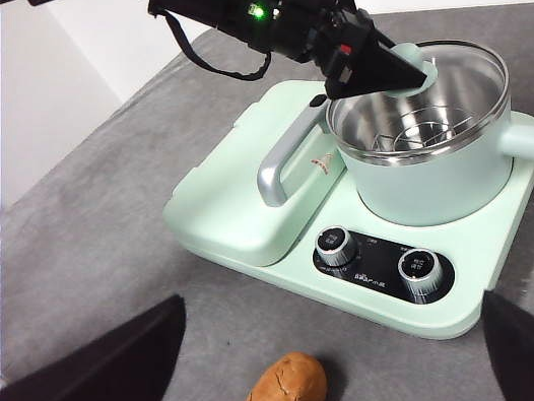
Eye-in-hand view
The gap between the jaw tips and the knob at 335,243 is about 28.7 centimetres.
Lining my fingers up with the lid at 389,129 takes a sideways move of 5.3 centimetres to the right.
Projected onto the approach axis, the distance from the fingertips to the lid at 389,129 comes to 32.4 centimetres.
